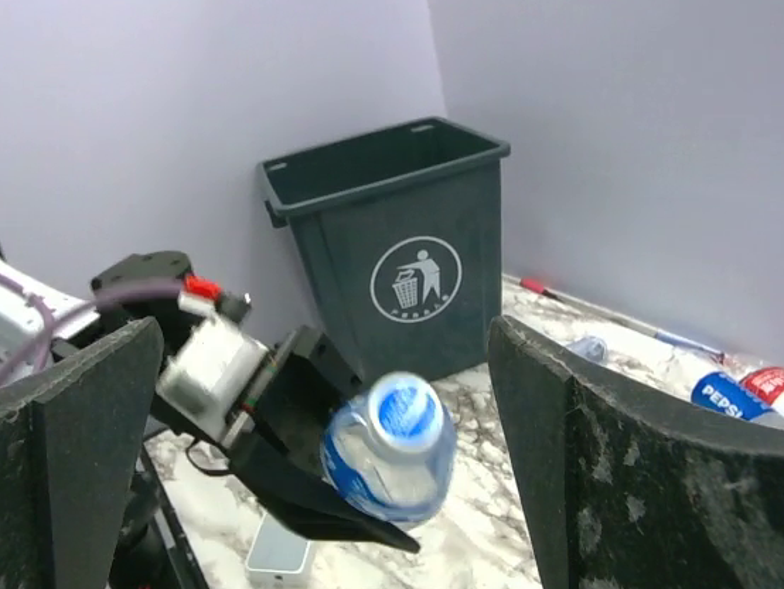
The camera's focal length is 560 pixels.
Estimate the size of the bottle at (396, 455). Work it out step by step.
Real size: about 7.0 cm
Opposite edges: (353, 398), (437, 510)
Size in the image = sqrt((437 - 353)^2 + (510 - 398)^2) = 140 px
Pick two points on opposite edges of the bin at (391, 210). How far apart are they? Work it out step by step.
Real size: about 41.0 cm
Opposite edges: (375, 132), (439, 377)
Size in the image = sqrt((439 - 375)^2 + (377 - 132)^2) = 253 px
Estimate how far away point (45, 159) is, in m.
0.740
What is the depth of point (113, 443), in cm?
11.8
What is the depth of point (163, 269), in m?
0.351
